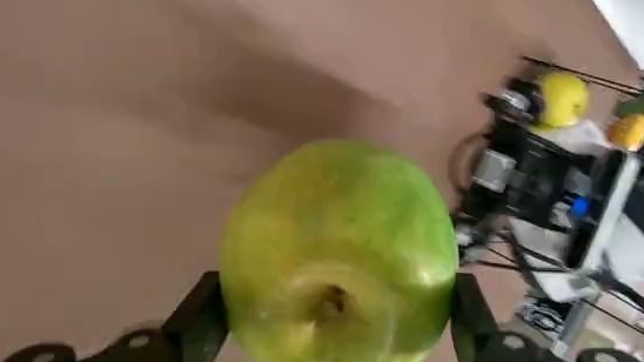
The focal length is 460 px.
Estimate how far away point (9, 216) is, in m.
0.476
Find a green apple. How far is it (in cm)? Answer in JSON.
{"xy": [339, 254], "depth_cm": 12.0}
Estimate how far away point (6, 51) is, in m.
0.427
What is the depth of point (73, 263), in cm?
53.2
